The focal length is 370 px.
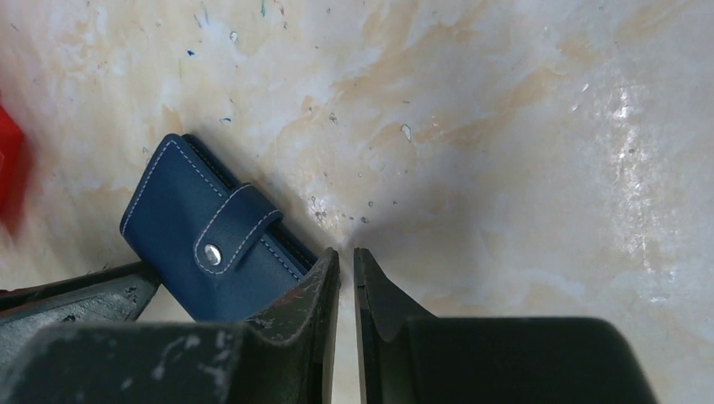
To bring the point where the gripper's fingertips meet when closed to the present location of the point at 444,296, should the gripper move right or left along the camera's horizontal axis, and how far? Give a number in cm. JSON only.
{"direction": "right", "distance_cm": 3.8}

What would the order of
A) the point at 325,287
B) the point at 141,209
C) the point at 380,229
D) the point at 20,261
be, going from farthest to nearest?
the point at 20,261
the point at 141,209
the point at 380,229
the point at 325,287

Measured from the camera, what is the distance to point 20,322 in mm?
156

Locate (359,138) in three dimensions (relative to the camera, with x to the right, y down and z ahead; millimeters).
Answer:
(1, -26, 142)

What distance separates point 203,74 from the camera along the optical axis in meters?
0.164

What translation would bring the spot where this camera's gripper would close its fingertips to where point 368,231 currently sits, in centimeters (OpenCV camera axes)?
(0.8, -1.0, 0.1)

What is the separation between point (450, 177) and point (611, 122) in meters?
0.051

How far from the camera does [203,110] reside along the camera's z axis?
16.9 cm

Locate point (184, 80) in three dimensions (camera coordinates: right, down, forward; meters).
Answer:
(-0.080, -0.058, 0.169)

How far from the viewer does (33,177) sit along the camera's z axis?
0.776 ft

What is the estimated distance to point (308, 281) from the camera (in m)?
0.106

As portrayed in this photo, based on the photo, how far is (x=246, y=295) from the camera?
6.32 inches

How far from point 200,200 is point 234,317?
0.182 ft

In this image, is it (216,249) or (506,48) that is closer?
(506,48)

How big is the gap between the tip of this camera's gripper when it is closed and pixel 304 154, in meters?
0.045

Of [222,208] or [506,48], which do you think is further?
[222,208]

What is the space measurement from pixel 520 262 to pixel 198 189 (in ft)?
0.438

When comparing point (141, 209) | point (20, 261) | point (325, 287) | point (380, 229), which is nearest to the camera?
point (325, 287)

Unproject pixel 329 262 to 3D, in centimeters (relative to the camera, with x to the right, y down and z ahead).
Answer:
(-1.0, 2.0, 12.8)

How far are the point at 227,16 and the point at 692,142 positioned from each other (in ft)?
0.557

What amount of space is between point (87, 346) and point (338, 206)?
122 millimetres

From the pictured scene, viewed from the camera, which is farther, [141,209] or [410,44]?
[141,209]

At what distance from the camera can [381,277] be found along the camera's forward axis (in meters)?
0.109

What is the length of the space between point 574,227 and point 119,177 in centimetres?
22.3

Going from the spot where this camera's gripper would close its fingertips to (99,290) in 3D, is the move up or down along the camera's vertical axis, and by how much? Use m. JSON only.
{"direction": "down", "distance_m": 0.020}

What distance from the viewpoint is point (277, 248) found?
0.491ft

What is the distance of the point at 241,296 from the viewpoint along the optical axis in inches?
6.36
